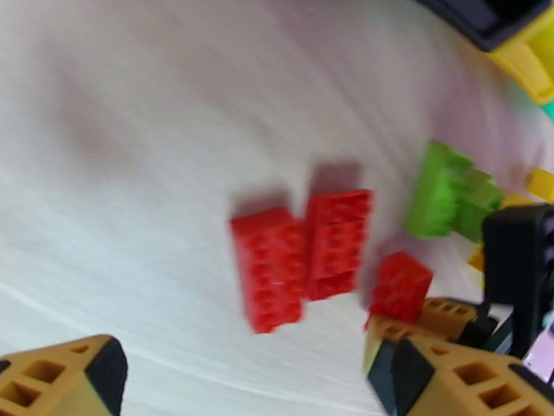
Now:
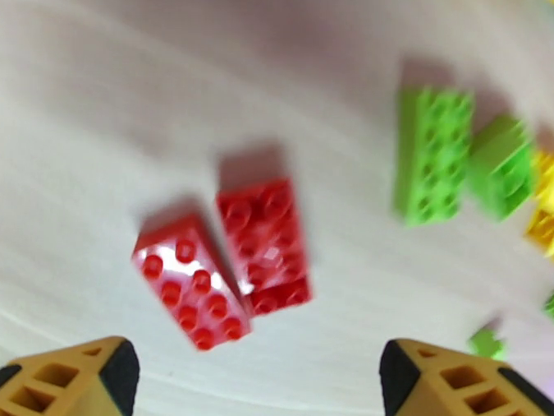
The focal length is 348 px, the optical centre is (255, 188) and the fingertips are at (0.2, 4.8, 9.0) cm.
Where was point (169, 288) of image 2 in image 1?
[263, 270]
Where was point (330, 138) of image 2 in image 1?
[386, 167]
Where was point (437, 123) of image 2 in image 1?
[452, 173]
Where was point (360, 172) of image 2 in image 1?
[394, 196]
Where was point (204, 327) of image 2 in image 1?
[272, 310]
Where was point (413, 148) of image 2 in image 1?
[433, 186]
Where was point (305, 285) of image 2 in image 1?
[354, 277]
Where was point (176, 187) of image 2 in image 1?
[278, 181]
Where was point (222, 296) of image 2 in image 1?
[296, 282]
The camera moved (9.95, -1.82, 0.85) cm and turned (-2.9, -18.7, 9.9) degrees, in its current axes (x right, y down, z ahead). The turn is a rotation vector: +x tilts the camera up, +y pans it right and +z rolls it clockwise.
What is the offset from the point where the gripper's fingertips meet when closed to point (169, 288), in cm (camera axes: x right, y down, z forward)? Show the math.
Match in image 1: (263, 270)
Lens distortion: small
Without the rotation = (263, 270) rotated by (2.9, 18.7, -9.9) degrees = (394, 244)
Shift in x = 394 − 169 = 225 px
Pixels from centre = 394 − 255 = 139 px
Depth = (focal length × move right − pixels from centre × move ahead) ÷ shift = (348 × 9.95 − 139 × 0.85) ÷ 225 = (3462.6 − 118.15) ÷ 225 = 3344.45 ÷ 225 = 14.9 cm
Right of the camera ≈ -3.9 cm
Down from the camera ≈ 4.5 cm
From the fingertips = (right, down, depth) − fingertips = (-3.9, 4.5, 14.9) − (0.2, 4.8, 9.0) = (-4.1, -0.3, 5.9) cm
Between the fingers? no
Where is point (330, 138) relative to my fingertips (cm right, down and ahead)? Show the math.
Match in image 1: (386, 167)
Lens distortion: small
Without the rotation = (386, 167) rotated by (2.9, 18.7, -9.9) degrees = (532, 105)
Shift in x = 532 − 330 = 202 px
Pixels from centre = 532 − 255 = 277 px
Depth = (focal length × move right − pixels from centre × move ahead) ÷ shift = (348 × 9.95 − 277 × 0.85) ÷ 202 = (3462.6 − 235.45) ÷ 202 = 3227.15 ÷ 202 = 16.0 cm
Right of the camera = (x − centre x) × depth ÷ focal length = (330 − 255) × 16.0 ÷ 348 = 3.4 cm
Down from the camera = (y − centre y) × depth ÷ focal length = (138 − 188) × 16.0 ÷ 348 = -2.3 cm
From the fingertips = (right, down, depth) − fingertips = (3.4, -2.3, 16.0) − (0.2, 4.8, 9.0) = (3.2, -7.1, 7.0) cm
Between the fingers? no
